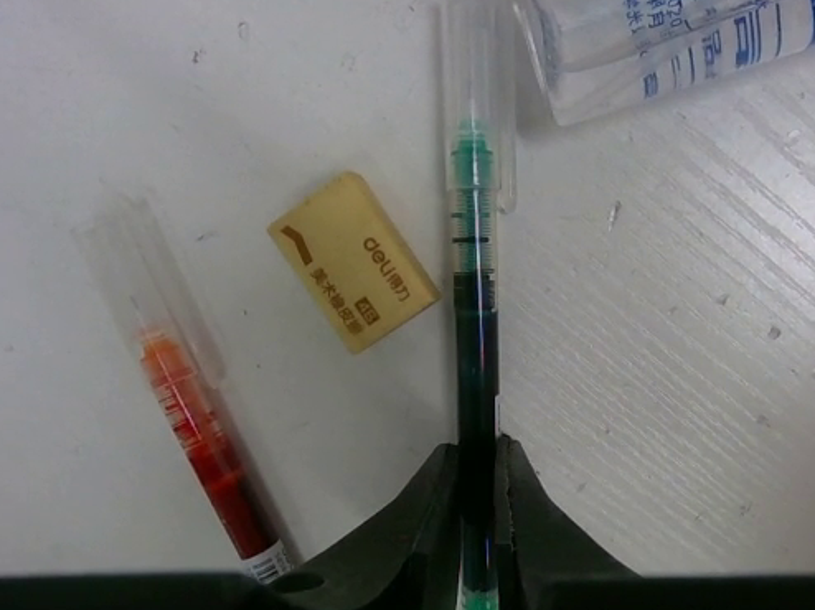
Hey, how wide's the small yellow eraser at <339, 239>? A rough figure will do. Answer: Approx. 0.02 m
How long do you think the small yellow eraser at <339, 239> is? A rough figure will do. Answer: Approx. 0.03 m
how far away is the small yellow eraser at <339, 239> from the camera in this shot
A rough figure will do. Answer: Approx. 0.13 m
